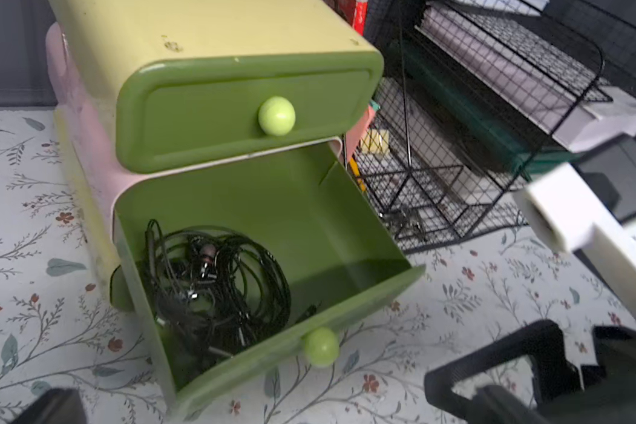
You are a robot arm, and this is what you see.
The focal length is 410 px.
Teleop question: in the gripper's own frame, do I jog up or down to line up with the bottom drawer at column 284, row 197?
down

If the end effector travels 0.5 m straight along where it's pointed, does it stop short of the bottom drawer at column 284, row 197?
no

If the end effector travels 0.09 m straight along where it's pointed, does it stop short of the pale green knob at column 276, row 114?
yes

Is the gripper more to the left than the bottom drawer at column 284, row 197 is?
yes

